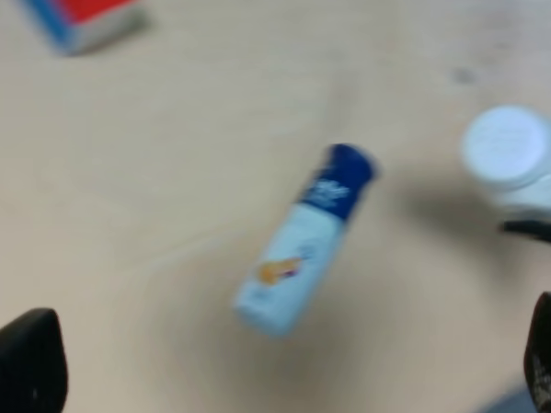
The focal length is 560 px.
additional distance the spot at x=491, y=2 beyond the spot at x=166, y=193 ... 0.184 m.
additional distance the spot at x=487, y=103 beyond the spot at x=449, y=377 ... 0.091 m.
additional distance the spot at x=396, y=378 beyond the spot at x=498, y=316 ... 0.329 m.
